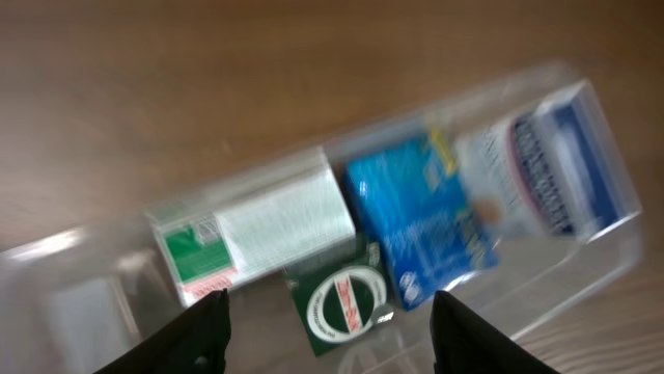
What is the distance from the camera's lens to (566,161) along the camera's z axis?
0.17 m

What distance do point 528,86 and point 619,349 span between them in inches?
9.64

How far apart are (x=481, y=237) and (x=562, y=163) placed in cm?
7.7

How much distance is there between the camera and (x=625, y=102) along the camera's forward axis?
1.059 feet

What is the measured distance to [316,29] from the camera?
0.26m

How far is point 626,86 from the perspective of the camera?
12.79 inches

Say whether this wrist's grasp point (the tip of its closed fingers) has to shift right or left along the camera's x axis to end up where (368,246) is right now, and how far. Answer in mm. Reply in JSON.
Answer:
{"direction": "right", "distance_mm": 24}

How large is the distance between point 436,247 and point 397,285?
0.04 meters

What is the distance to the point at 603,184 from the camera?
0.565 feet

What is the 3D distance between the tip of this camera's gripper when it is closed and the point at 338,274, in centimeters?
10.3

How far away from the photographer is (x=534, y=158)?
0.18m

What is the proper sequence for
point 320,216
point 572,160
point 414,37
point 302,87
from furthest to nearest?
1. point 414,37
2. point 302,87
3. point 320,216
4. point 572,160

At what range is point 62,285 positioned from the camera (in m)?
0.21

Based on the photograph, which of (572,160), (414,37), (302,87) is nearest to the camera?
(572,160)

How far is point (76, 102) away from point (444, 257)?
26.7 cm

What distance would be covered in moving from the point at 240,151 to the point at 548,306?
11.11 inches

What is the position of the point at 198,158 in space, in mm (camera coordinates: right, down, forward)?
(-94, -20, 235)

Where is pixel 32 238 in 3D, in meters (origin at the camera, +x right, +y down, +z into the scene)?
(-0.189, 0.032, 0.210)

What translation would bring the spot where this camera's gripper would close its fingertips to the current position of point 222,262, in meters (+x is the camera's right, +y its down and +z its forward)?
(-0.064, 0.011, 0.105)

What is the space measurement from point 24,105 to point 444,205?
283 millimetres

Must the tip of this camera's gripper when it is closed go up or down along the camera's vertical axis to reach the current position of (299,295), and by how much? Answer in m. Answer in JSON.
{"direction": "down", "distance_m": 0.028}

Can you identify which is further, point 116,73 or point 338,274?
point 116,73

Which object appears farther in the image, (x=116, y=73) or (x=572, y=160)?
(x=116, y=73)

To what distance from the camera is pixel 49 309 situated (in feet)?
0.68

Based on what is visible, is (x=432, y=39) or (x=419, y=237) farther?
(x=432, y=39)

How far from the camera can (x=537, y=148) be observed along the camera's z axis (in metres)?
0.17

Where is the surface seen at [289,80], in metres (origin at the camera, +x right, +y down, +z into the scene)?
(-0.032, -0.081, 0.255)
